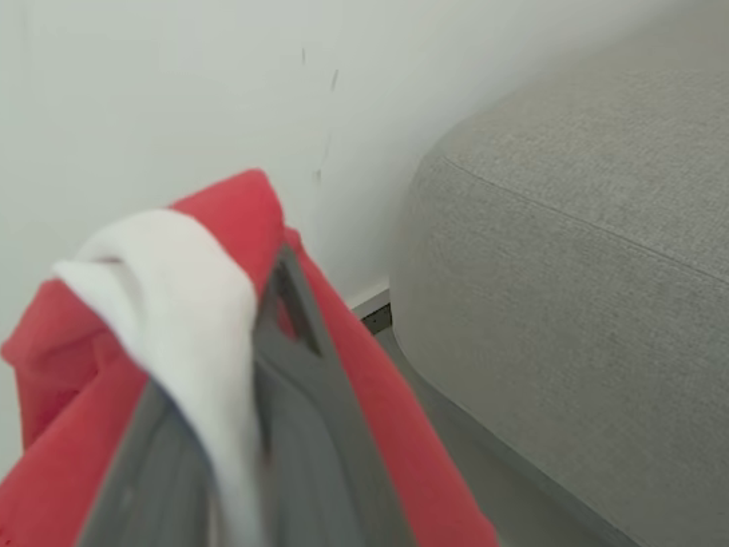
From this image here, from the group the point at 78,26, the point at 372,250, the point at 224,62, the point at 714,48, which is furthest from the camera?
the point at 372,250

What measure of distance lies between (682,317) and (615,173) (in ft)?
0.384

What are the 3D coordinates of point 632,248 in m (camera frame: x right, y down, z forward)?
(0.170, -0.017, 0.452)

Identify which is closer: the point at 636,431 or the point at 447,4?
the point at 636,431

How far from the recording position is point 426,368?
59.4 centimetres

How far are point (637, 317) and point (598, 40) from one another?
1.863 ft

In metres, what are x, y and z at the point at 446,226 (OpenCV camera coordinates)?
(0.064, -0.038, 0.536)

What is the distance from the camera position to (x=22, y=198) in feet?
1.516

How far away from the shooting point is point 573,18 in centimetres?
83.2

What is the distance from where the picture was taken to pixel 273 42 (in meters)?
0.558

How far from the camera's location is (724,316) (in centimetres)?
41.5

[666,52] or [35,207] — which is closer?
[35,207]

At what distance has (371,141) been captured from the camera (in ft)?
2.276

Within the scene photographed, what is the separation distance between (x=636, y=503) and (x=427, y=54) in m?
0.456

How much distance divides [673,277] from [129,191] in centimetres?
40.0

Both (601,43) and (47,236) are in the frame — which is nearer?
(47,236)

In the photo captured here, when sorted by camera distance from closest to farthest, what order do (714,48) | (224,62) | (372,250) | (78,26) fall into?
(78,26)
(224,62)
(714,48)
(372,250)

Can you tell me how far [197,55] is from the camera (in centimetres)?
51.2

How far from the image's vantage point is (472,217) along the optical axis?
52.1 cm

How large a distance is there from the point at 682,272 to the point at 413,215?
0.665ft

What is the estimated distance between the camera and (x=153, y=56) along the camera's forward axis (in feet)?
1.595

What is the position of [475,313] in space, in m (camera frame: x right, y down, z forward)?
(0.084, 0.030, 0.529)

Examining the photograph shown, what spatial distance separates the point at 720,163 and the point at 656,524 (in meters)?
0.247
